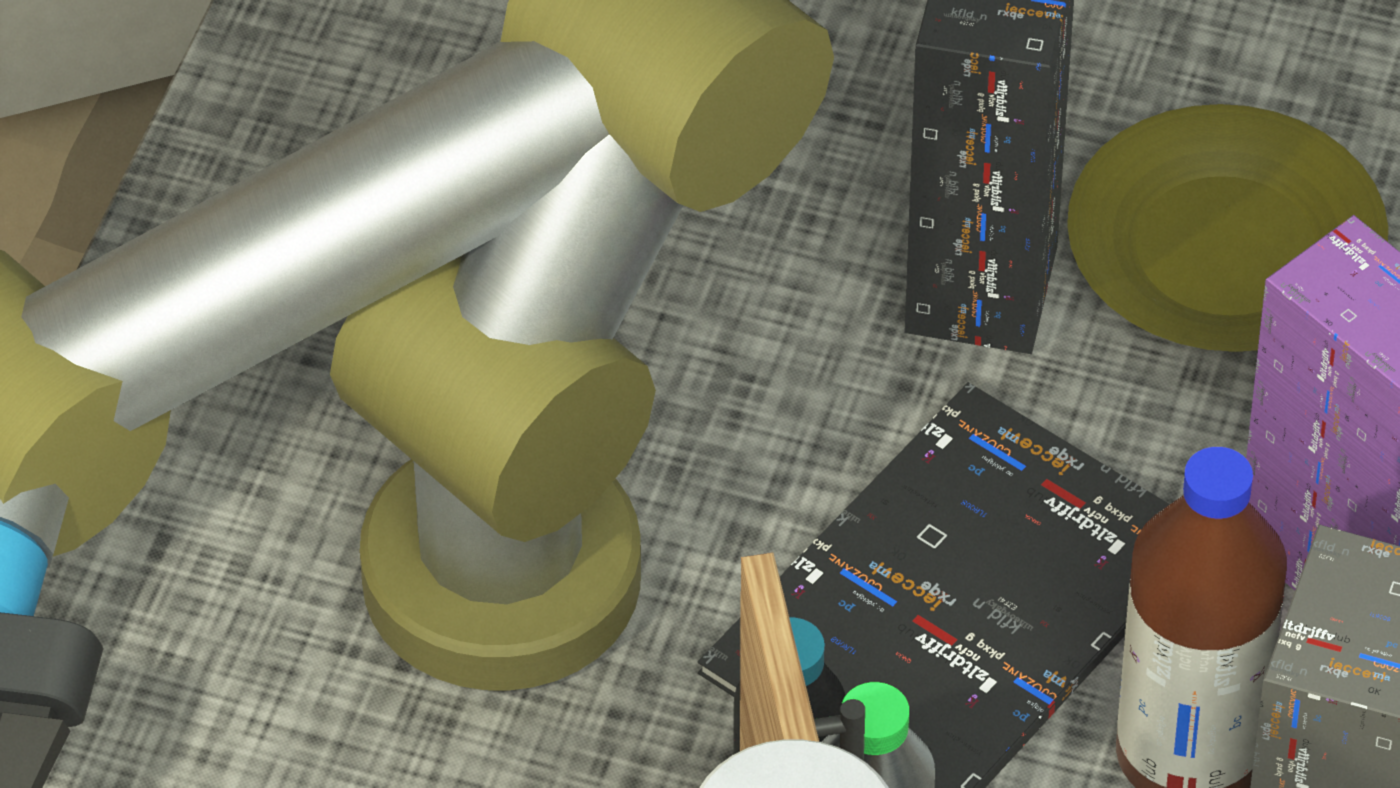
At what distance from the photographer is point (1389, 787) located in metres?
2.762

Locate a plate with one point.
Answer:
[1210,217]

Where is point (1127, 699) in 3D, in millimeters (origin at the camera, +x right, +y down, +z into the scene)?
(197, 141, 2863)

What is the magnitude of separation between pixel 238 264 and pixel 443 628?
225 mm

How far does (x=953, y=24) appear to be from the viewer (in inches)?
114.40

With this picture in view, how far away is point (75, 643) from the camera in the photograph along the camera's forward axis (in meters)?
2.779

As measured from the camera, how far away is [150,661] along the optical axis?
9.670ft

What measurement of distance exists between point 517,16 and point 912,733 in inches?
14.37

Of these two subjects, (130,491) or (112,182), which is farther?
(112,182)

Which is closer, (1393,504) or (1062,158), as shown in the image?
(1393,504)

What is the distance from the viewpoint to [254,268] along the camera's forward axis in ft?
9.160

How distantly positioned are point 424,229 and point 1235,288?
19.27 inches

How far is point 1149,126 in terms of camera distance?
3.127 m

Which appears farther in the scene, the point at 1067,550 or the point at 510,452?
the point at 1067,550

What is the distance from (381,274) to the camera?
2797 millimetres

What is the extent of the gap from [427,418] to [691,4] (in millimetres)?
231

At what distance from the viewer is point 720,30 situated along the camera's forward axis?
273.0cm

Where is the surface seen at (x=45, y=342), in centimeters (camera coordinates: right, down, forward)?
(-29.6, -2.3, 281.6)
